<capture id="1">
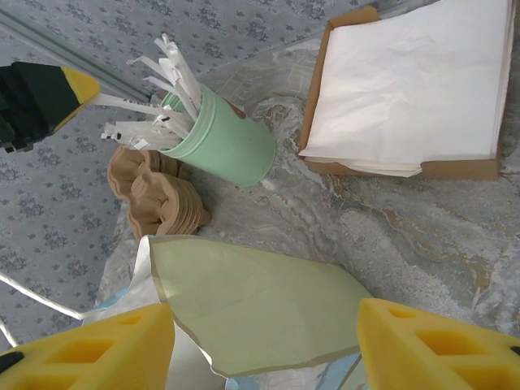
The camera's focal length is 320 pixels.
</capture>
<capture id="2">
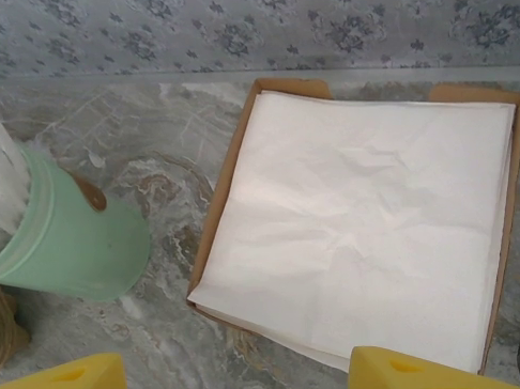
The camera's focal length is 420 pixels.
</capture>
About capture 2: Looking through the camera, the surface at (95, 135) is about 492 mm away.
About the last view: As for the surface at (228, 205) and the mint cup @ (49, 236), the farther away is the surface at (228, 205).
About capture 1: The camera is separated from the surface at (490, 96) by 296 mm.
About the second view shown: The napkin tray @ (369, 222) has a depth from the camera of 320 mm.
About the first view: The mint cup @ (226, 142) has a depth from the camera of 427 mm.
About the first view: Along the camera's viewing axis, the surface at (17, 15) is 631 mm out.
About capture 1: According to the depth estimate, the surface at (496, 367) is 58 mm from the camera.
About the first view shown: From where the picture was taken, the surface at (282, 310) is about 189 mm away.
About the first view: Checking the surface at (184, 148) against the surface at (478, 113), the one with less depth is the surface at (478, 113).
